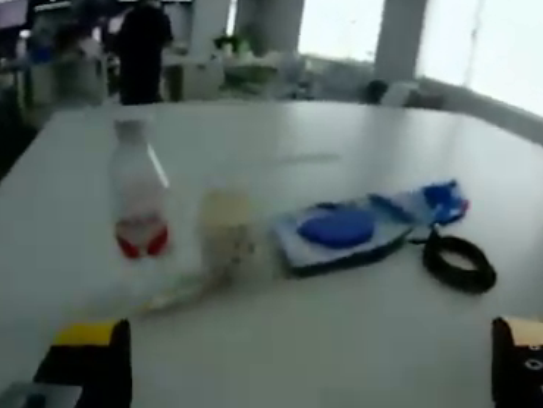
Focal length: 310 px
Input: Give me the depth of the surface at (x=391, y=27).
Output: 2811mm
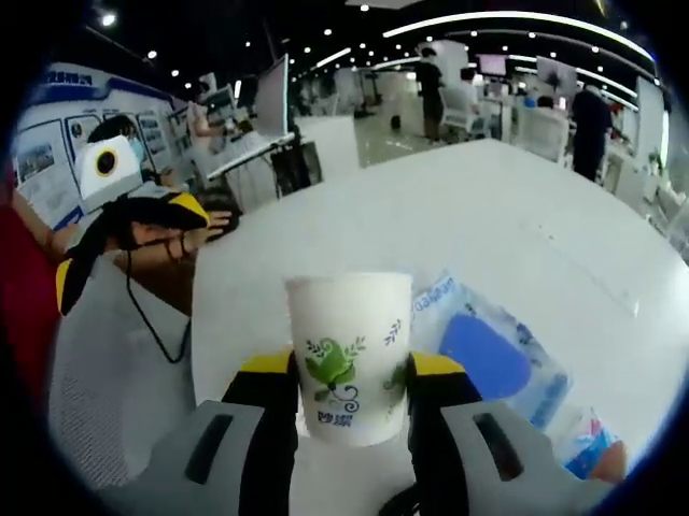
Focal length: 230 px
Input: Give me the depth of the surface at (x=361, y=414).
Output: 82mm
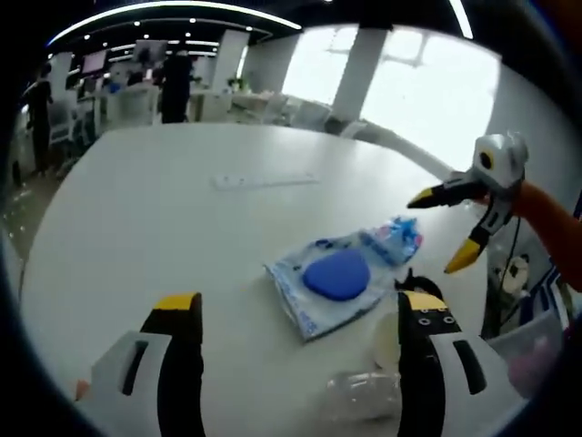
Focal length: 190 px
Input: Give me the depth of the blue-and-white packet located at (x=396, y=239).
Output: 338mm
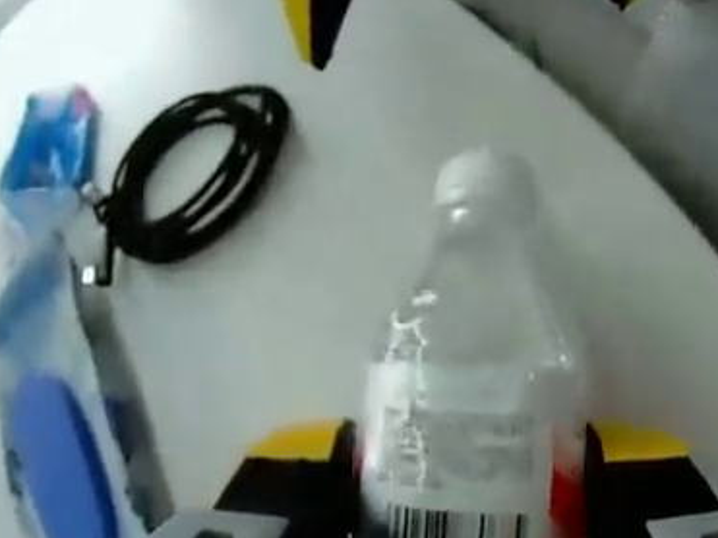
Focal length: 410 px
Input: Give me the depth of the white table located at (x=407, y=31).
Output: 208mm
